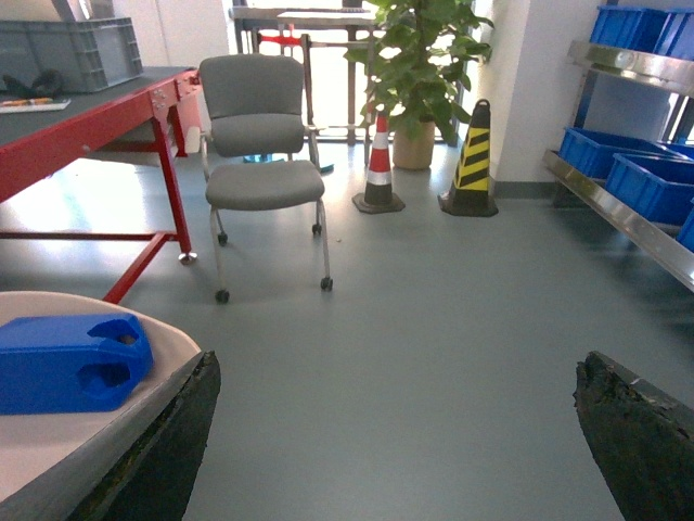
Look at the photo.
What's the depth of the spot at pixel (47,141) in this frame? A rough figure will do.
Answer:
44 inches.
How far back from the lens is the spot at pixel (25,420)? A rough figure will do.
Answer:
10 inches.
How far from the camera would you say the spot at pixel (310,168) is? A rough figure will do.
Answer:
72 inches.
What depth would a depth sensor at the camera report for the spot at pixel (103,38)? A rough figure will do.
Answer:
62 inches.
